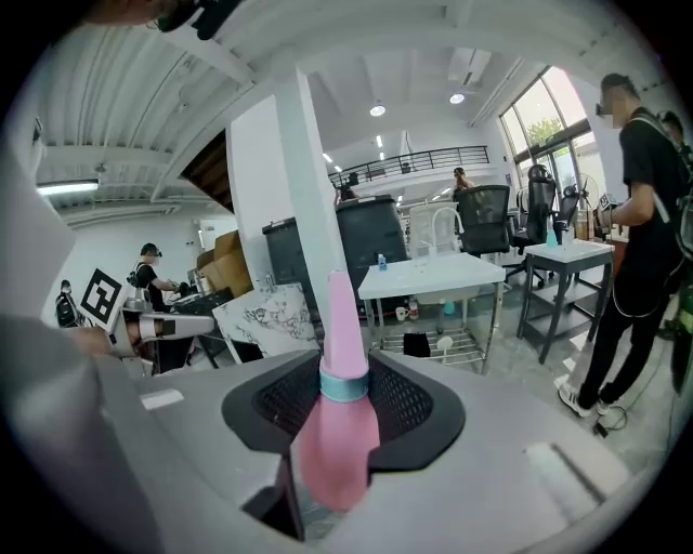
Query: What depth would a depth sensor at the camera report for the table at (428, 278)?
A: 73.2 centimeters
B: 41.3 centimeters
C: 23.3 centimeters
D: 129.7 centimeters
Result: A
Query: Check which of the spot at pixel (297, 195) and the spot at pixel (439, 215) is farther from the camera.
A: the spot at pixel (297, 195)
B: the spot at pixel (439, 215)
Result: B
Query: Of the spot at pixel (395, 407) and the spot at pixel (467, 149), which sits deeper in the scene?
A: the spot at pixel (395, 407)
B: the spot at pixel (467, 149)
Result: B
